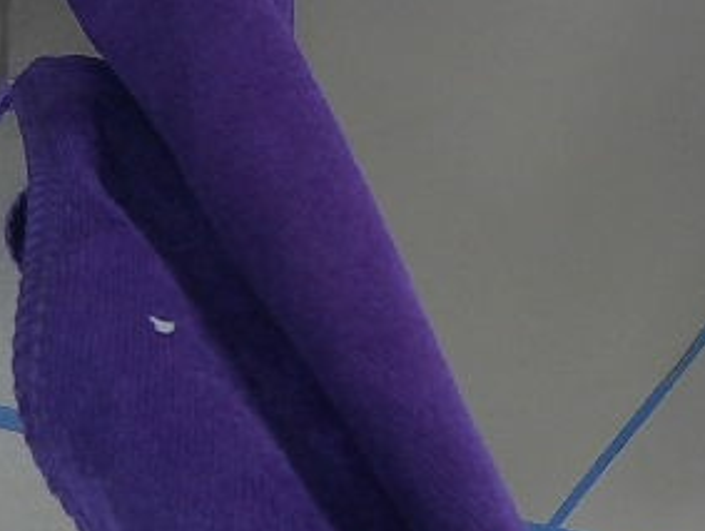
Estimate depth: the spot at pixel (402,53). Roughly is fine.
Answer:
17 in
Estimate depth: the spot at pixel (195,310). Roughly is fine.
Answer:
9 in
Estimate depth: the spot at pixel (113,360). Roughly is fine.
Answer:
8 in
Estimate depth: the spot at pixel (364,18). Roughly is fine.
Answer:
16 in
Estimate depth: the spot at pixel (115,427). Roughly is fine.
Answer:
8 in
Estimate depth: the spot at pixel (225,380). Roughly is fine.
Answer:
8 in
